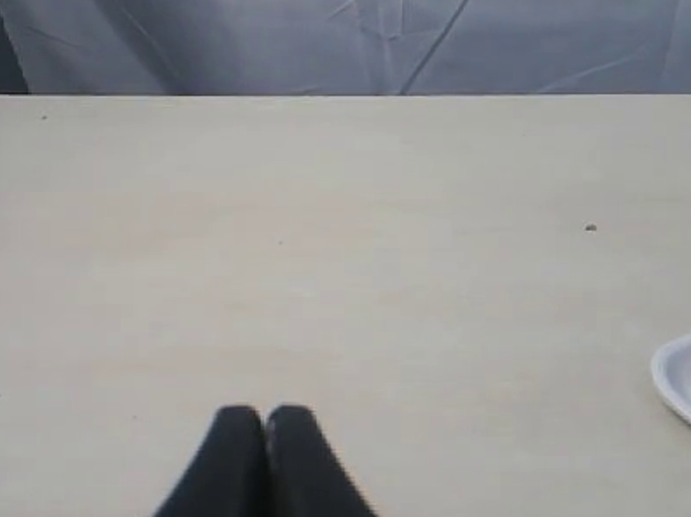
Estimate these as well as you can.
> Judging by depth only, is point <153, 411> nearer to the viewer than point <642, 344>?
Yes.
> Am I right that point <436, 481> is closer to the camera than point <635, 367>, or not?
Yes.
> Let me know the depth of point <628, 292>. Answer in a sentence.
Point <628, 292> has a depth from the camera of 0.467 meters.
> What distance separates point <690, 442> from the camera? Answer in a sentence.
The camera's distance to point <690, 442> comes out to 0.377 meters.
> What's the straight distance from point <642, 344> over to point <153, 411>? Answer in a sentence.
The vector from point <642, 344> to point <153, 411> has a length of 0.233 meters.
